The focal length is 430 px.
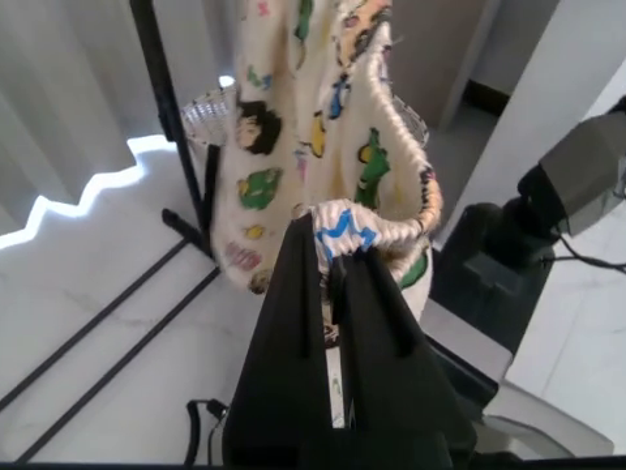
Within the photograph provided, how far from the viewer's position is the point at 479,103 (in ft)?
5.468

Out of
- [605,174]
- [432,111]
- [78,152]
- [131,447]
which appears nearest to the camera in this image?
[605,174]

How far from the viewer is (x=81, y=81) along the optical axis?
1079 millimetres

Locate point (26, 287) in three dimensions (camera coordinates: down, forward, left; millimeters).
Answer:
(144, 1105, 779)

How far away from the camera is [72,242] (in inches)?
47.09

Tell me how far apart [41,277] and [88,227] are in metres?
0.190

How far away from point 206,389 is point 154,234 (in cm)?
49.1

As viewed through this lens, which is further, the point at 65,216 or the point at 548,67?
the point at 65,216

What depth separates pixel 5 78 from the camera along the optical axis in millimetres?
920

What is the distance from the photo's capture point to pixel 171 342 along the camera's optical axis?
106.8 cm

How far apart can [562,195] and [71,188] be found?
124.9cm

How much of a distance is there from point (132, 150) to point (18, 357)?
69.6cm

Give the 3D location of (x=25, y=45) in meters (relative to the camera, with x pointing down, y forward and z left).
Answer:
(-0.435, 0.928, 0.658)

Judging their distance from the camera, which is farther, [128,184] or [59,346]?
[128,184]

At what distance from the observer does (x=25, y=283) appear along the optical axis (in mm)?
1111

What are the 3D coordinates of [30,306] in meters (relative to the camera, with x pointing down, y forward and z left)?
(0.190, 1.082, 0.751)

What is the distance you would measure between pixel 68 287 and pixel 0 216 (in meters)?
0.269

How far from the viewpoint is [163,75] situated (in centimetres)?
73.7

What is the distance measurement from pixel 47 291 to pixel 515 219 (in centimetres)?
113.3

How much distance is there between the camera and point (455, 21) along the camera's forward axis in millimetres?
1341

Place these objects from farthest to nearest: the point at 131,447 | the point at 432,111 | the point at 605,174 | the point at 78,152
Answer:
the point at 432,111
the point at 78,152
the point at 131,447
the point at 605,174

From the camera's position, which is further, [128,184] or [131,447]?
[128,184]

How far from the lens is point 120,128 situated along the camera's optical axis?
4.205 ft
